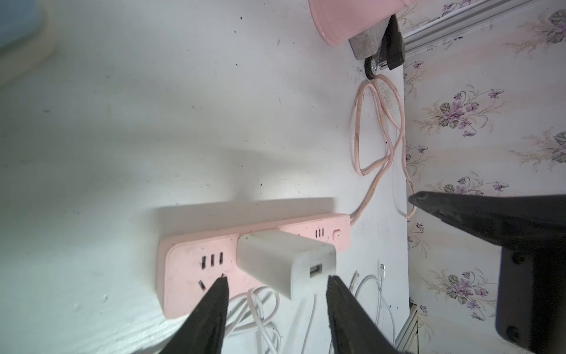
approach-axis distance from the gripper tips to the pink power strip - 1.3 inches.
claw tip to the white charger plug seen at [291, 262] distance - 0.8 inches.
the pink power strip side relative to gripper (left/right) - Left.
